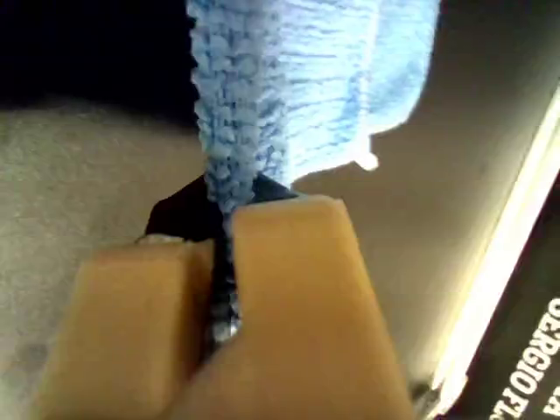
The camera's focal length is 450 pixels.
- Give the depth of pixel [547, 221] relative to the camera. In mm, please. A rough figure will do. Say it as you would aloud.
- Four hundred sixty millimetres.
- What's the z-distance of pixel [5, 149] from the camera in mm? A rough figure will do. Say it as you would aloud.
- One hundred fifty millimetres.
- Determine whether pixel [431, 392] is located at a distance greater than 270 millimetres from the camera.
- Yes.
